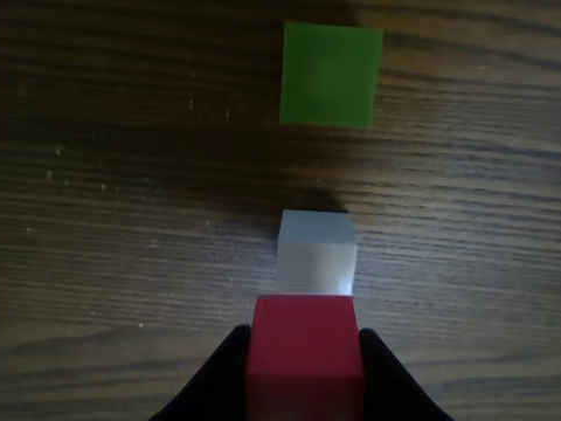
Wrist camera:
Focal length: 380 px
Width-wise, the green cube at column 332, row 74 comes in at 2.5 cm.
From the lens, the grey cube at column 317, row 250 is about 12.2 cm away.
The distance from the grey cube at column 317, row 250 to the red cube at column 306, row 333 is 3.9 cm.
